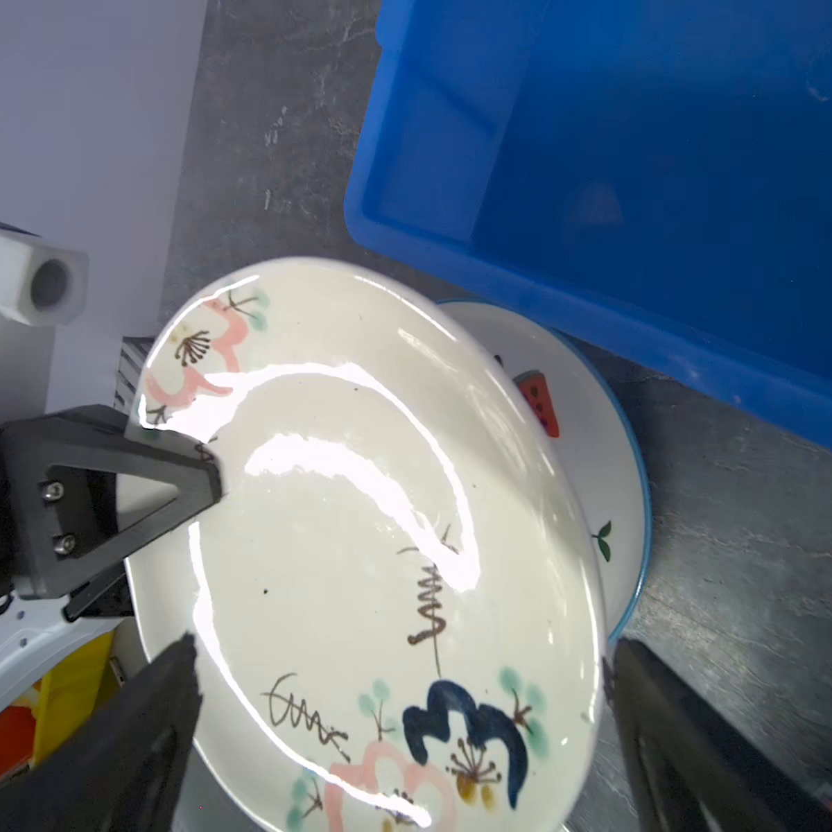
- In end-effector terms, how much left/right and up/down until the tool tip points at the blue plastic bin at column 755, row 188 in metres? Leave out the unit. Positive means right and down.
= +0.151, -0.074
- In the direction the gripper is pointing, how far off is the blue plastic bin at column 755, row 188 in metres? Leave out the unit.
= 0.152
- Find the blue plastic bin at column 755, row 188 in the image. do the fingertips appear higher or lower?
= lower
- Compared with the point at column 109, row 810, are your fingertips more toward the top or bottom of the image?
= top
